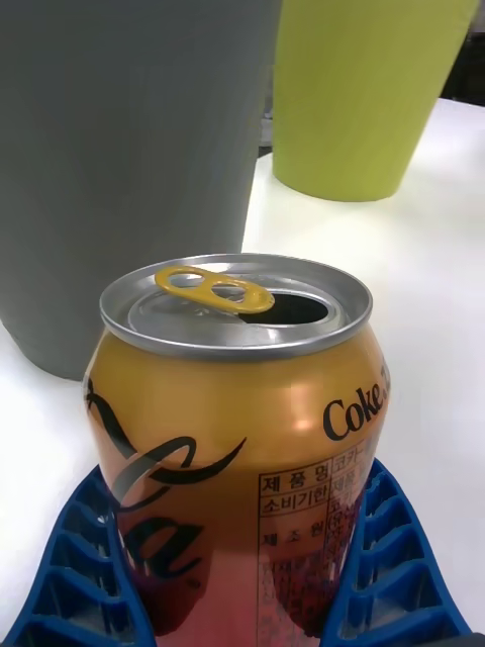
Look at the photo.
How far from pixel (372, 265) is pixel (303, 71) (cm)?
19.2 cm
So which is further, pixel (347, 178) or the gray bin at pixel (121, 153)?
pixel (347, 178)
